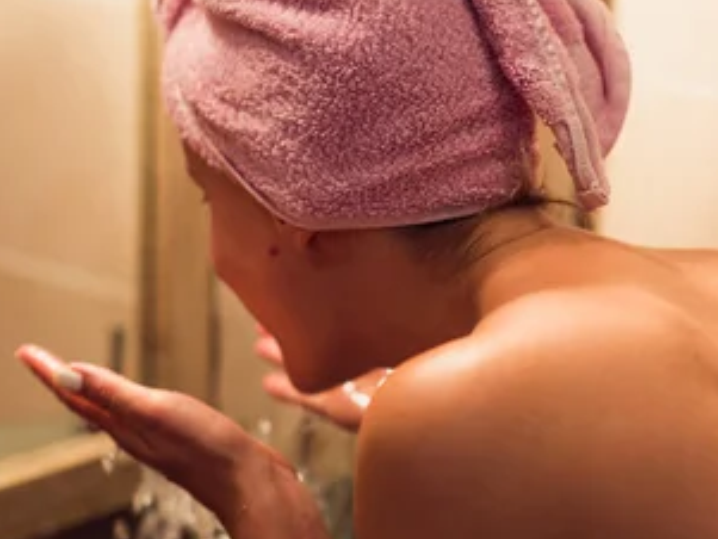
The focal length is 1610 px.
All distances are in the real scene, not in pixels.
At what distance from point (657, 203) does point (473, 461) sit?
0.41 m

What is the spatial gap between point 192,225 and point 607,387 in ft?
2.07

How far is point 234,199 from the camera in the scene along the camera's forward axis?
82 cm

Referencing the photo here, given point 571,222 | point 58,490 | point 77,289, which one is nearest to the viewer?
point 571,222

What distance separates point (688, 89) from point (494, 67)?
30 cm

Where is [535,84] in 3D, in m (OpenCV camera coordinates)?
(0.08, -0.08, 0.73)

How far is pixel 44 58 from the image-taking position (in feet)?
4.47

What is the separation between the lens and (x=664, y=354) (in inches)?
27.0

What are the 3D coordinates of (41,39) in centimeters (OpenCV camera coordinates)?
(-27, -19, 136)

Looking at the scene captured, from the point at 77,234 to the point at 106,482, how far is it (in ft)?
0.89

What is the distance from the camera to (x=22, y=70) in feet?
4.53

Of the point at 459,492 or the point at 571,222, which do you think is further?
the point at 571,222

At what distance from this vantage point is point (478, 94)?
0.74 metres

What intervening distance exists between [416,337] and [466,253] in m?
0.05

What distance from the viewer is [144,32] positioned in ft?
4.13

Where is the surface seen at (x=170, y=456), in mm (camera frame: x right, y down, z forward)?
(-97, 96, 818)

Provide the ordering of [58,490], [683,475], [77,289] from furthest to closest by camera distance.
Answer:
[77,289] → [58,490] → [683,475]

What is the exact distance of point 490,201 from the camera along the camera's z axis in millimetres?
767

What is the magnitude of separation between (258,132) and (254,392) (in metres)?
0.46

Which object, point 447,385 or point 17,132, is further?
point 17,132

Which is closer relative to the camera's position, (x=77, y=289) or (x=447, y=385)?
(x=447, y=385)

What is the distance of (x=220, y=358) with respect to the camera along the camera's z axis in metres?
1.24

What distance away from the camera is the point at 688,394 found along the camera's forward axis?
0.68 metres
